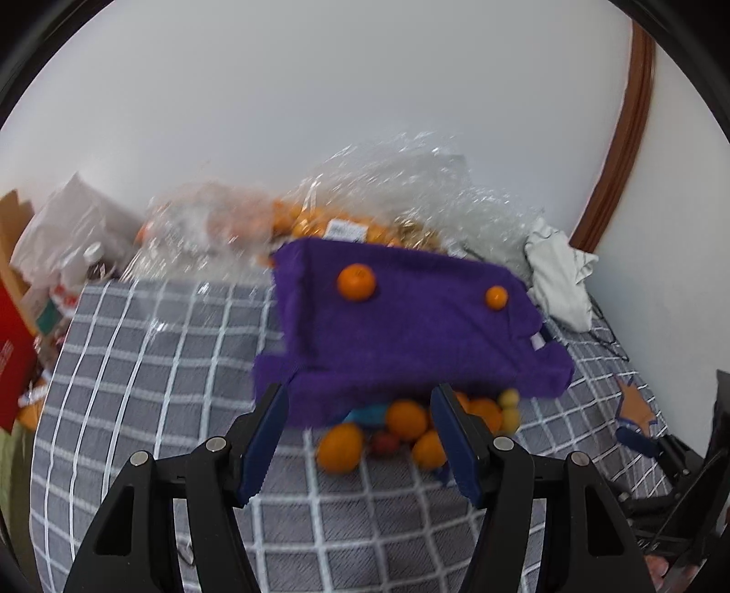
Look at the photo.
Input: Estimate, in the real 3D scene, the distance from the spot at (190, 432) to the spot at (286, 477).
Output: roughly 8.4 cm
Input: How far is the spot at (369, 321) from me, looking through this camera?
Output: About 30.7 cm from the camera.
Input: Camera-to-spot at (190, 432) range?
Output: Roughly 17.9 cm.
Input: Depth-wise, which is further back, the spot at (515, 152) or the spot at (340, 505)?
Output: The spot at (515, 152) sits farther back.
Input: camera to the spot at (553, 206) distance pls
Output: Roughly 52.3 cm.
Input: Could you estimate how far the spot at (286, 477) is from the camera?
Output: I'd estimate 17.7 cm.
